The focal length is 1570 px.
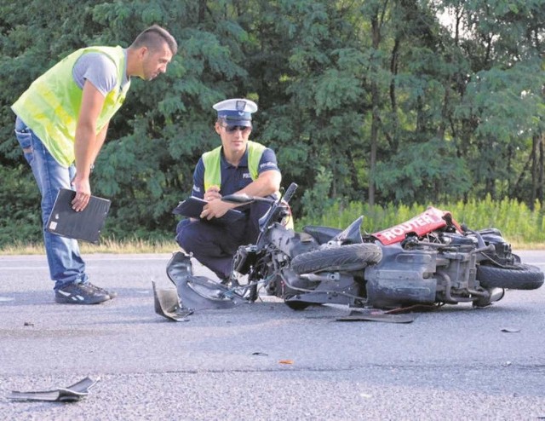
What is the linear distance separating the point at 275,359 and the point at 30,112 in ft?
13.1

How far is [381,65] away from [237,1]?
16.0ft

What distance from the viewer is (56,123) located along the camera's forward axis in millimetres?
10998

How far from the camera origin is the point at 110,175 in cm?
3228

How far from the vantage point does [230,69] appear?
34049 millimetres

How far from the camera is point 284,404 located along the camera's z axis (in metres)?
6.14

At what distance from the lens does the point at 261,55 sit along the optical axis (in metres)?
37.4

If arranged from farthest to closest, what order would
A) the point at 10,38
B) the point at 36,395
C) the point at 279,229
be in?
1. the point at 10,38
2. the point at 279,229
3. the point at 36,395

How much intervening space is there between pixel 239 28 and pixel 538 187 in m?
9.96

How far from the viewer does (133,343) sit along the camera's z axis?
837 cm

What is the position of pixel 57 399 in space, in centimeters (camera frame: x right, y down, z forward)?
(-84, 74, 614)

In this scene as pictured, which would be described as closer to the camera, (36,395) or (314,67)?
(36,395)

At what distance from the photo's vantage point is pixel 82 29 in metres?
35.5

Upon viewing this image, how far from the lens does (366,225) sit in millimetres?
29572

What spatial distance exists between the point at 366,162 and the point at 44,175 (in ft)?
86.7

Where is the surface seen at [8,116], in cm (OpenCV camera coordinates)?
(-655, -234, 3906)

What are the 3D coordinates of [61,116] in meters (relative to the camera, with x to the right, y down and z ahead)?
(-1.47, -0.66, 10.97)

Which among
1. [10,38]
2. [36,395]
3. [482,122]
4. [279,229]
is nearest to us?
[36,395]

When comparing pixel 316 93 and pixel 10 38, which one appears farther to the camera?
pixel 10 38

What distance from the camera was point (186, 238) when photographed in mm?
11542

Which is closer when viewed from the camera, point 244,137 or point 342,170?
point 244,137

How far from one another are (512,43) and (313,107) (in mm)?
4549

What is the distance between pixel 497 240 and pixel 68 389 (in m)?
4.82
